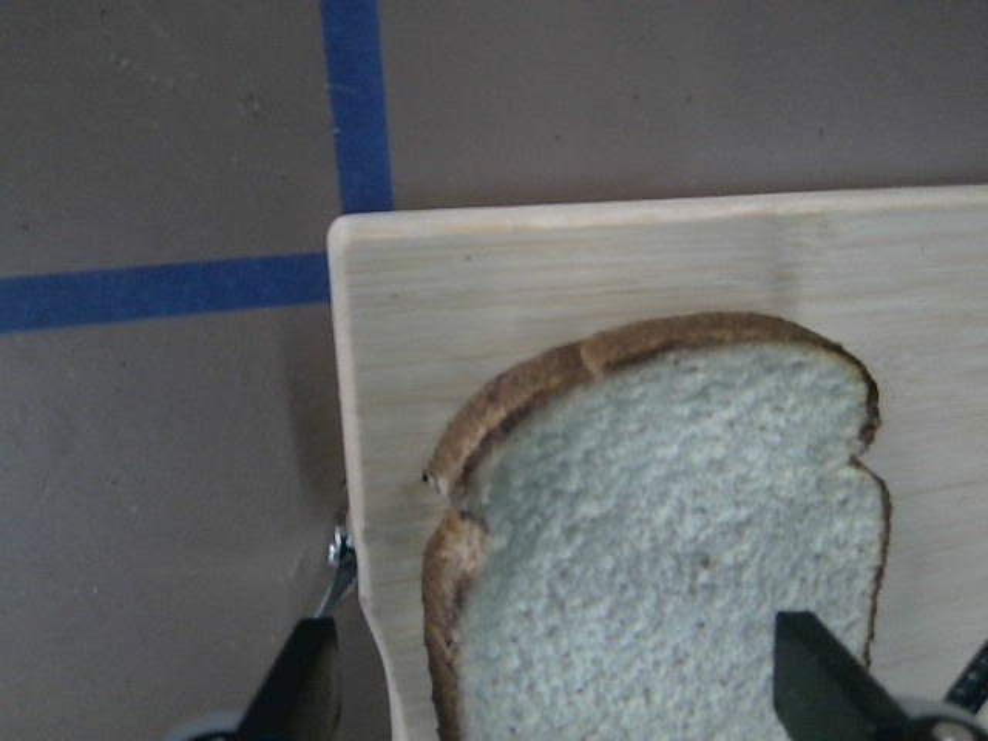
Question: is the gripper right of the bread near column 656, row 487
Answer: nope

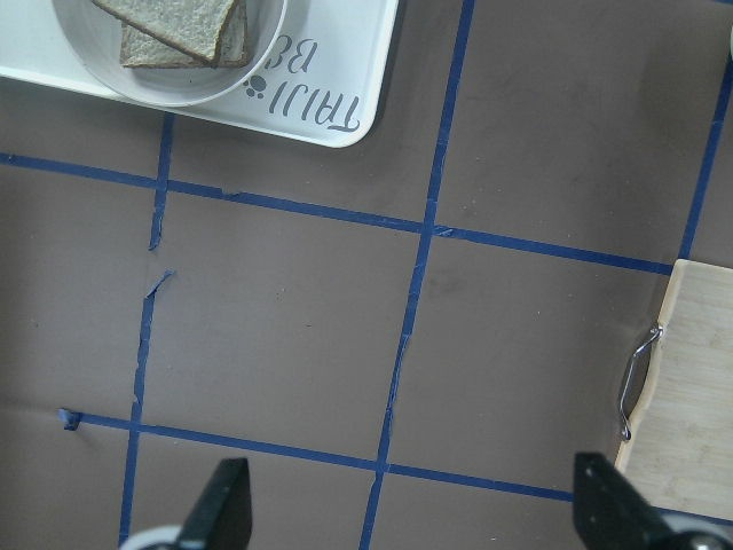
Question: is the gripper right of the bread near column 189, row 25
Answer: yep

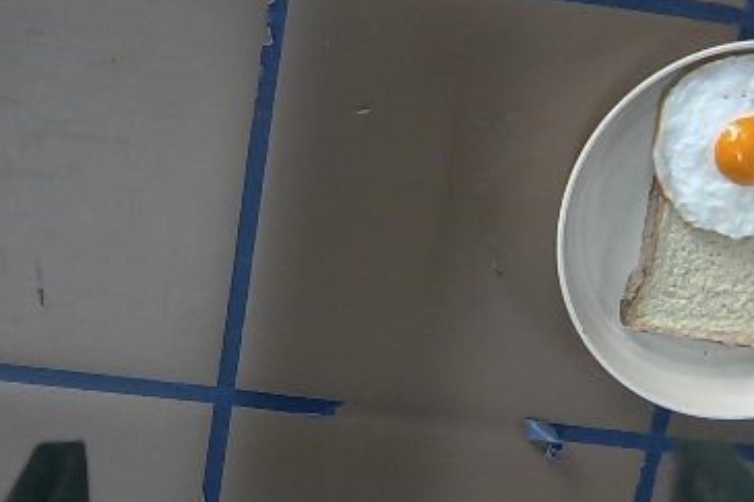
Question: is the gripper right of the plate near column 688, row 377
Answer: nope

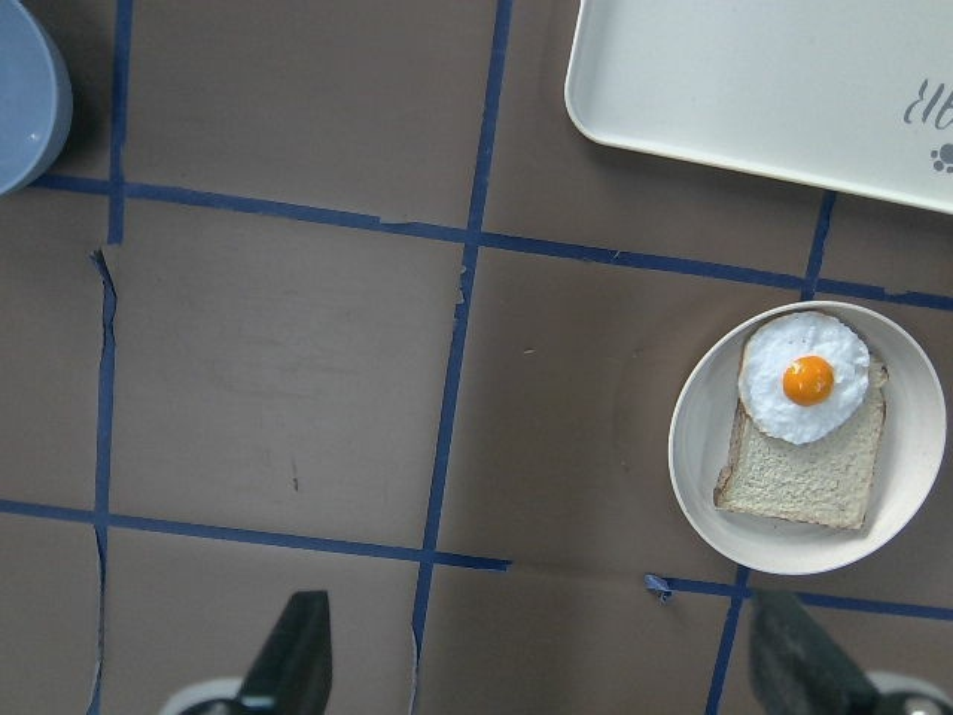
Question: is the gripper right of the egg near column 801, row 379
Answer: nope

